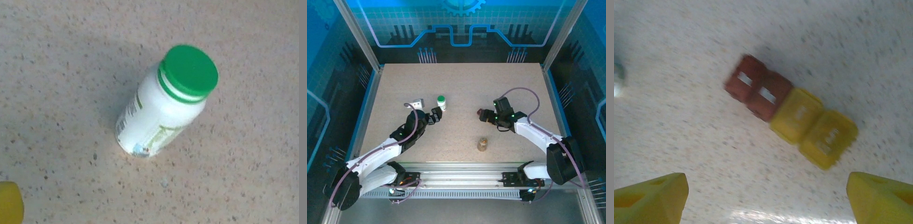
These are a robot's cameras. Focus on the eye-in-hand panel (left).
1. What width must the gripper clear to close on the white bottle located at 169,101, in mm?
It measures about 46 millimeters.
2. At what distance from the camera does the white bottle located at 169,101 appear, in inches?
That's 8.0 inches.
